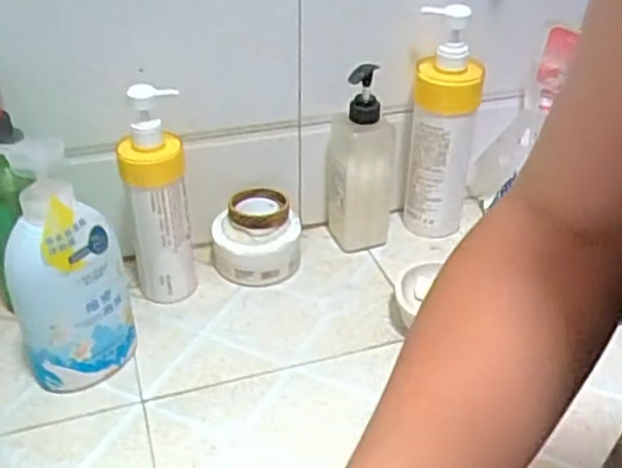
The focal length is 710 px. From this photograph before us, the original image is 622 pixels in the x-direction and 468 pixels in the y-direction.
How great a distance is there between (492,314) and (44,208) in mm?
418

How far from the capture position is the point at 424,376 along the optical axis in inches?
11.13

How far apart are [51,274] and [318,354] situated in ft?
0.916

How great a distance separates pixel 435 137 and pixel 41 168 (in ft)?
1.531

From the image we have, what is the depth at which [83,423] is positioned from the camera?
2.152 ft

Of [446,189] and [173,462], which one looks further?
[446,189]

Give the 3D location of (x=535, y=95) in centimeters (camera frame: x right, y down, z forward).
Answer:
(31.0, -19.1, 98.5)

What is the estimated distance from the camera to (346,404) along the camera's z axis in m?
0.688

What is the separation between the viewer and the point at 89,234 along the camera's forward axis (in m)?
0.617

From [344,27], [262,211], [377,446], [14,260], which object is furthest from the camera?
[344,27]

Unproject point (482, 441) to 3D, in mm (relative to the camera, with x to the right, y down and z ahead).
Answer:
(65, 79, 271)

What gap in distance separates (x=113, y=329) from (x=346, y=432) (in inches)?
9.60

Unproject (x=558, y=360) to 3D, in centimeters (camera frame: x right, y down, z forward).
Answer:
(10.2, 5.2, 29.2)

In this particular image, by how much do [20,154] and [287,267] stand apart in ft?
1.131

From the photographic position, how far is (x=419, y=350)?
29.5cm

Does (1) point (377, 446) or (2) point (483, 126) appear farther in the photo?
(2) point (483, 126)

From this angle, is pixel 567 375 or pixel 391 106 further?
pixel 391 106

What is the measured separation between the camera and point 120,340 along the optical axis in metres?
0.700

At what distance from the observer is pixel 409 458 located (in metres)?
0.261

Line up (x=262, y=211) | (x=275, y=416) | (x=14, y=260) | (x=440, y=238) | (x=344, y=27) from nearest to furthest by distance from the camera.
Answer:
(x=14, y=260)
(x=275, y=416)
(x=262, y=211)
(x=440, y=238)
(x=344, y=27)

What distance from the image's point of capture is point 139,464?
61.7cm

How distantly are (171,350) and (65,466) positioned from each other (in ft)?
0.518

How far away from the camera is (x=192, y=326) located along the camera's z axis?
0.761 meters
